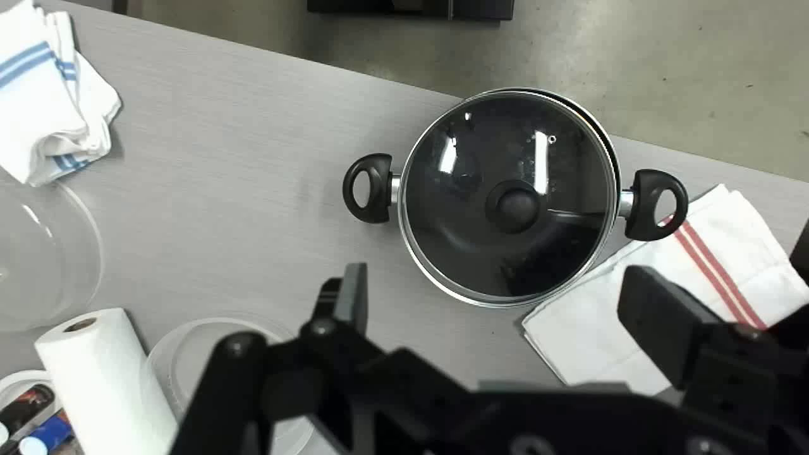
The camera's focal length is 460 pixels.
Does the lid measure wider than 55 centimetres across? Nope.
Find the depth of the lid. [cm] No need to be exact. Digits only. 62
